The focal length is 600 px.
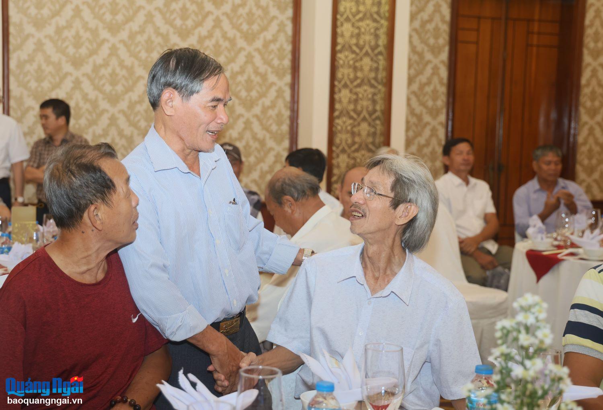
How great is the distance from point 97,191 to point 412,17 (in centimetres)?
595

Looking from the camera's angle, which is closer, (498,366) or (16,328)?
(498,366)

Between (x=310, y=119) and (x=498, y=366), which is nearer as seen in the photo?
(x=498, y=366)

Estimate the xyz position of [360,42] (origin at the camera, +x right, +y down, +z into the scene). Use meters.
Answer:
(0.61, -1.67, 6.15)

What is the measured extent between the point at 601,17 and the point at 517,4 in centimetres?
105

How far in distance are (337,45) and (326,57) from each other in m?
0.19

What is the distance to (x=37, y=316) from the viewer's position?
1.60 metres

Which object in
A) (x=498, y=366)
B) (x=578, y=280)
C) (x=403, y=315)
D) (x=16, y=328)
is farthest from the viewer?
(x=578, y=280)

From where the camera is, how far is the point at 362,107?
6.27 m

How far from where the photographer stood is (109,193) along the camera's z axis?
5.69ft

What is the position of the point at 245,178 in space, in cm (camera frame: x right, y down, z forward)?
(-60, -28, 646)

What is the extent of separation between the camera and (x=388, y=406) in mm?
1322

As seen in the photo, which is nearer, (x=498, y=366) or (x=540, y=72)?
(x=498, y=366)

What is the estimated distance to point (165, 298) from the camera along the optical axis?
1832 mm

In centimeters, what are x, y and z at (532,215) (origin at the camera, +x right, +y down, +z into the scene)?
(237, 10, 617)

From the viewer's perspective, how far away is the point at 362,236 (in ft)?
6.81

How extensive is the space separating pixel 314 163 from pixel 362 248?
7.78 feet

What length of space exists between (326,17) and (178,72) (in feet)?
13.9

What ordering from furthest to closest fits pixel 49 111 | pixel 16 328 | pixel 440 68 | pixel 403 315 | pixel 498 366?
1. pixel 440 68
2. pixel 49 111
3. pixel 403 315
4. pixel 16 328
5. pixel 498 366

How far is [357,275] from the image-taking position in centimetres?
197

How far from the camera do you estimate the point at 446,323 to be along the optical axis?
184 cm

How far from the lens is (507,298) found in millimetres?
4367

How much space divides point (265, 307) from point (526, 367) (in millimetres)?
2423
